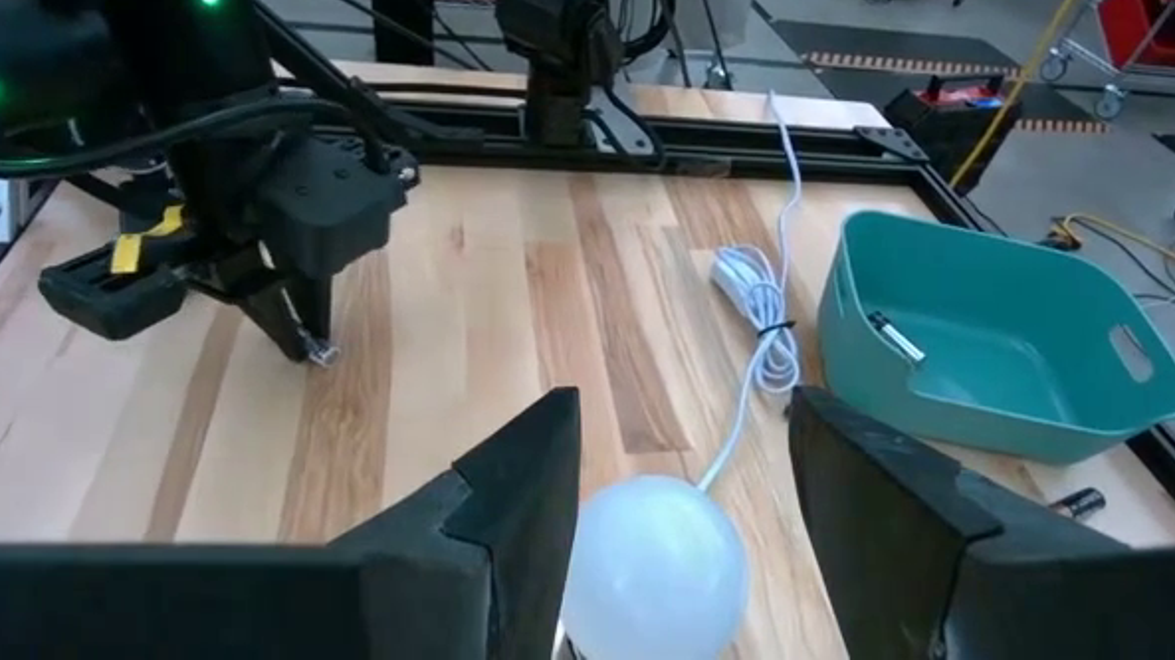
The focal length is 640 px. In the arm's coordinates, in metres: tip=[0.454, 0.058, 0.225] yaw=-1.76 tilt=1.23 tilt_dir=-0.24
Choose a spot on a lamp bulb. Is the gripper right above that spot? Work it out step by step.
Lamp bulb: at (652, 561)
Where the gripper would land: (609, 642)
Offset right in the image ≈ 0.009 m
Offset up in the image ≈ 0.015 m
Image right, in the arm's axes = (cos(yaw), sin(yaw)) = (cos(-1.76), sin(-1.76)) = (-0.188, -0.982)
Image up, in the arm's axes = (-sin(yaw), cos(yaw)) = (0.982, -0.188)
Move = offset right × image right + offset up × image up = 0.009 × (-0.188, -0.982) + 0.015 × (0.982, -0.188) = (0.013, -0.012) m
Goal = tip + move = (0.454, 0.058) + (0.013, -0.012) = (0.467, 0.046) m
Length of the move = √(0.013² + (-0.012)²) = 0.018 m
Lined up (within 0.02 m)? 0.018 < 0.02, so yes
